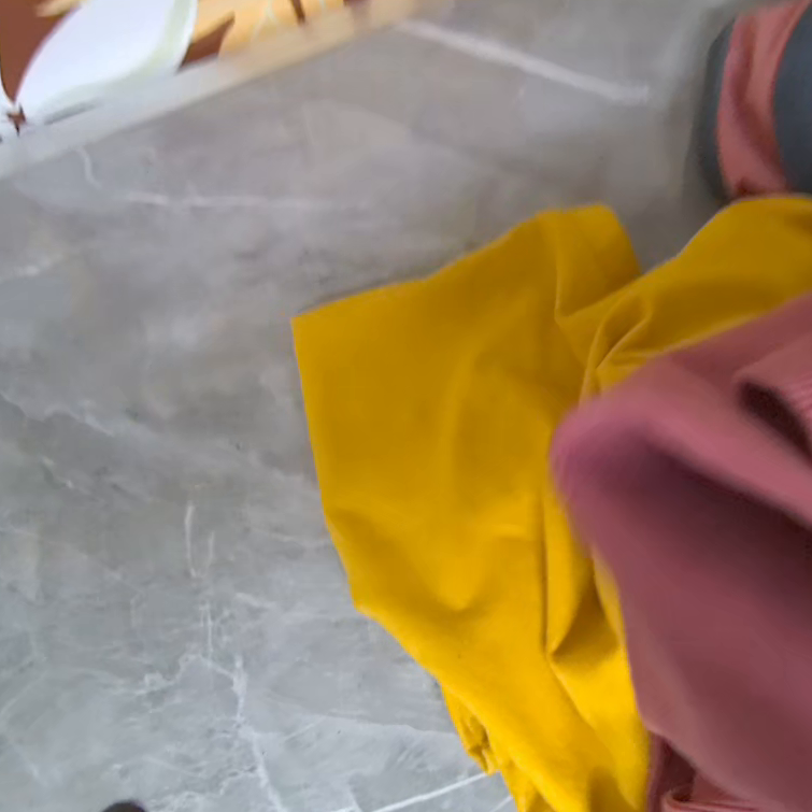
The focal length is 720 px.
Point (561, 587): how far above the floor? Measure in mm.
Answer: Relative to the floor, the height of point (561, 587) is 33 mm.
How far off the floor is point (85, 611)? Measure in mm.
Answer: Measured up from the floor, point (85, 611) is at 0 mm.
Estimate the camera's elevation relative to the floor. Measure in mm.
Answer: The camera is 273 mm above the floor.
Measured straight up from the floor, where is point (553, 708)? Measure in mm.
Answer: Measured up from the floor, point (553, 708) is at 38 mm.
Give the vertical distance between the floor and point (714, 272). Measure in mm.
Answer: Point (714, 272) is 52 mm above the floor.
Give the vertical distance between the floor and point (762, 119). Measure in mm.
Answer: Measured up from the floor, point (762, 119) is at 37 mm.
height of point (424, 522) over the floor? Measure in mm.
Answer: Point (424, 522) is 21 mm above the floor.
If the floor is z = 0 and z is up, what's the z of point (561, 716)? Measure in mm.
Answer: Measured up from the floor, point (561, 716) is at 38 mm.
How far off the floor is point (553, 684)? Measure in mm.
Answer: Point (553, 684) is 36 mm above the floor.
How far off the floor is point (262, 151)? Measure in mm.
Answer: Relative to the floor, the height of point (262, 151) is 0 mm.
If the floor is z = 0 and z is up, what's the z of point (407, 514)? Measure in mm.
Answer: Relative to the floor, the height of point (407, 514) is 19 mm.
